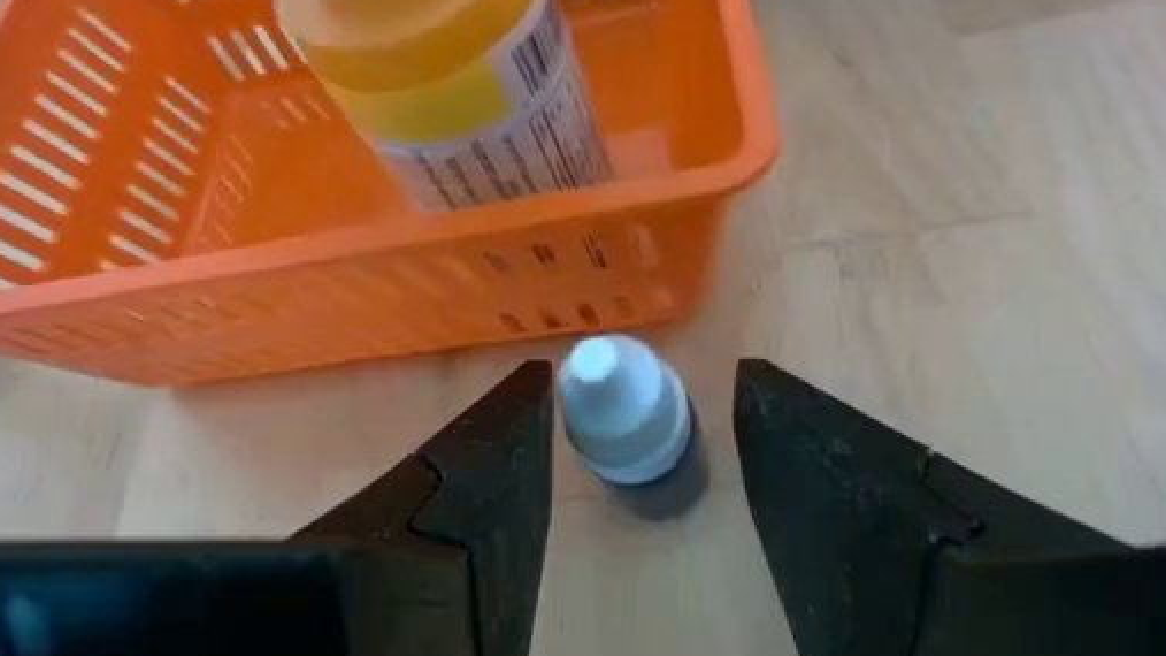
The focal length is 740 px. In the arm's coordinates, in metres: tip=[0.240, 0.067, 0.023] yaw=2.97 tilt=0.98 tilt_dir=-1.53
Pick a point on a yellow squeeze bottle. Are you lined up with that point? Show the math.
Yellow squeeze bottle: at (424, 14)
Spot straight below the gripper: (640, 386)
Offset right in the picture: about -0.012 m
Offset up in the picture: about 0.024 m
Picture right, in the arm's axes = (cos(yaw), sin(yaw)) = (cos(2.97), sin(2.97)) = (-0.985, 0.171)
Picture up, in the arm's axes = (-sin(yaw), cos(yaw)) = (-0.171, -0.985)
Move = offset right * picture right + offset up * picture up = -0.012 * (-0.985, 0.171) + 0.024 * (-0.171, -0.985) = (0.008, -0.026) m
Target = tip + move = (0.240, 0.067) + (0.008, -0.026) = (0.248, 0.041) m
Length of the move = sqrt(0.008^2 + (-0.026)^2) = 0.027 m
Lined up (within 0.02 m)? 0.027 >= 0.02, so no
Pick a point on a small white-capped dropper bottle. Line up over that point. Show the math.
Small white-capped dropper bottle: at (622, 415)
Spot straight below the gripper: (640, 386)
Offset right in the picture: about 0.000 m
Offset up in the picture: about -0.010 m
Picture right, in the arm's axes = (cos(yaw), sin(yaw)) = (cos(2.97), sin(2.97)) = (-0.985, 0.171)
Picture up, in the arm's axes = (-sin(yaw), cos(yaw)) = (-0.171, -0.985)
Move = offset right * picture right + offset up * picture up = 0.000 * (-0.985, 0.171) + (-0.010) * (-0.171, -0.985) = (0.002, 0.010) m
Target = tip + move = (0.240, 0.067) + (0.002, 0.010) = (0.242, 0.077) m
Length of the move = sqrt(0.002^2 + 0.010^2) = 0.010 m
Lined up to begin with (within 0.02 m)? 0.010 < 0.02, so yes
